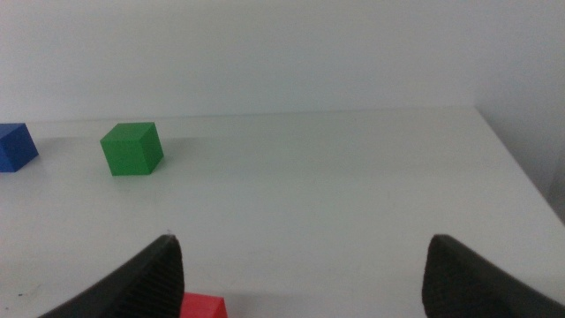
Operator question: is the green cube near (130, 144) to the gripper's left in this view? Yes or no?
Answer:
Yes
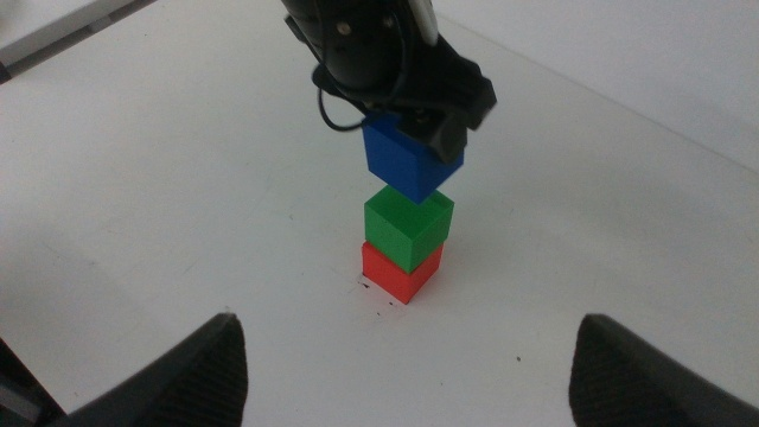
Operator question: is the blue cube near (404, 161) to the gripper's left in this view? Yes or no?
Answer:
No
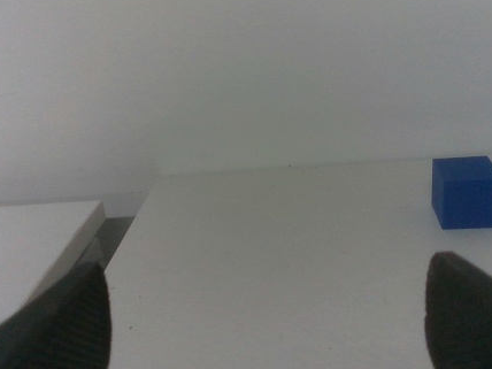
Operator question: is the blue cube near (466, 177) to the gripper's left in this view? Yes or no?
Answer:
No
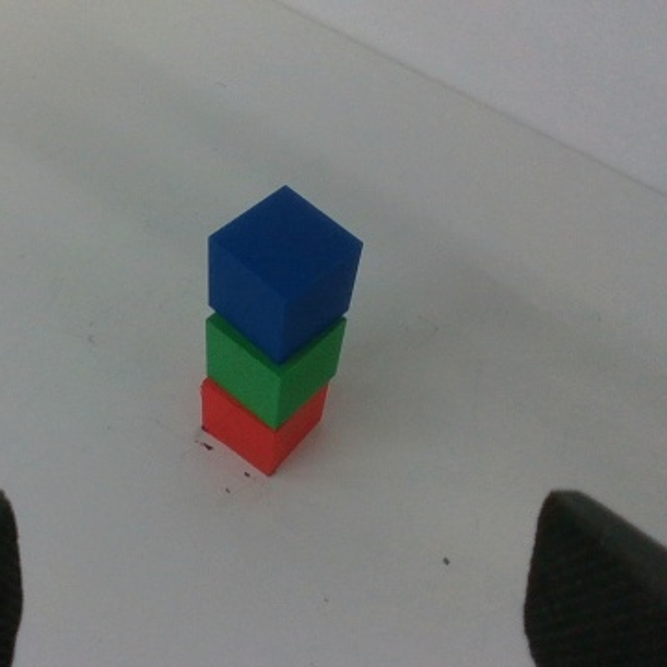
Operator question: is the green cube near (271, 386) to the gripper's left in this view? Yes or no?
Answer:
No
